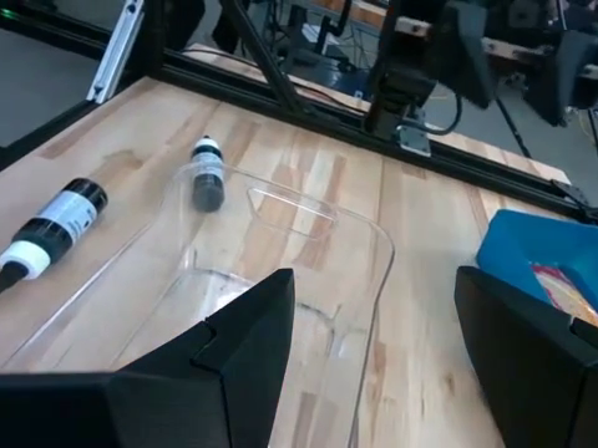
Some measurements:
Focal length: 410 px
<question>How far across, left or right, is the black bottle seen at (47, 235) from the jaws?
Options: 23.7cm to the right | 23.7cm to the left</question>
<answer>23.7cm to the left</answer>
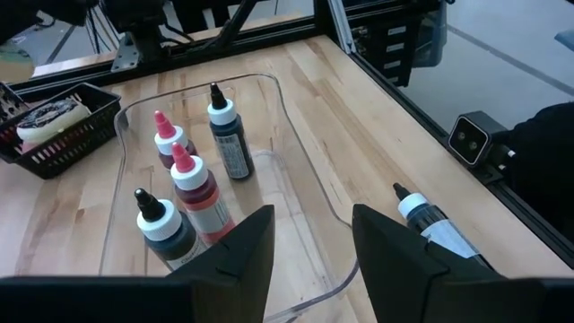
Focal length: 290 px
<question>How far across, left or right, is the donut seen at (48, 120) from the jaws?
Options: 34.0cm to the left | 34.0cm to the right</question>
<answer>34.0cm to the left</answer>
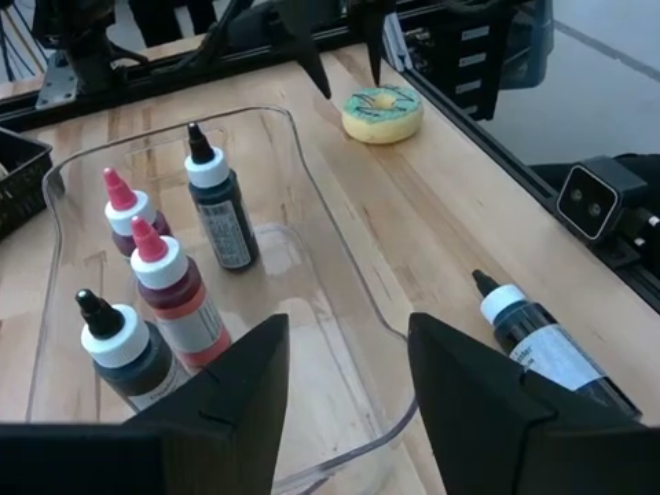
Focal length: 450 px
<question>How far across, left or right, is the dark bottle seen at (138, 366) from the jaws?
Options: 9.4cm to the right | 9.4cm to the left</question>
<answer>9.4cm to the left</answer>
